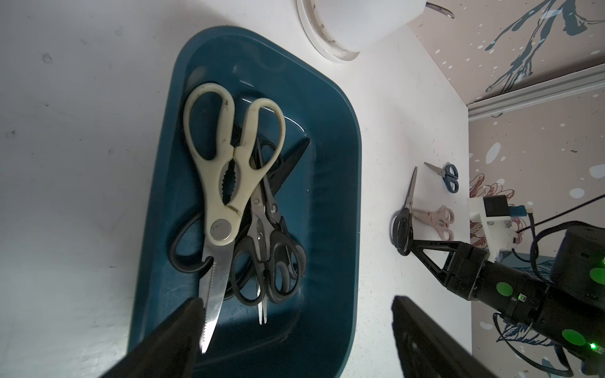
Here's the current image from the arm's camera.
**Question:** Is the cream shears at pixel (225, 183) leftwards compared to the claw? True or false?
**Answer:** True.

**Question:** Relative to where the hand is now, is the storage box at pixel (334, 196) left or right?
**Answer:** Right.

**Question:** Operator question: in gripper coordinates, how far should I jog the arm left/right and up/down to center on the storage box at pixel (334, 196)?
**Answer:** Right: 3.6 centimetres, down: 2.2 centimetres.

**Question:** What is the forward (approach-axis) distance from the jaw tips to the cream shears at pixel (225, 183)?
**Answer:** 9.9 centimetres.

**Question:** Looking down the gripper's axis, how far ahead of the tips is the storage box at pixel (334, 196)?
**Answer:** 13.1 centimetres.

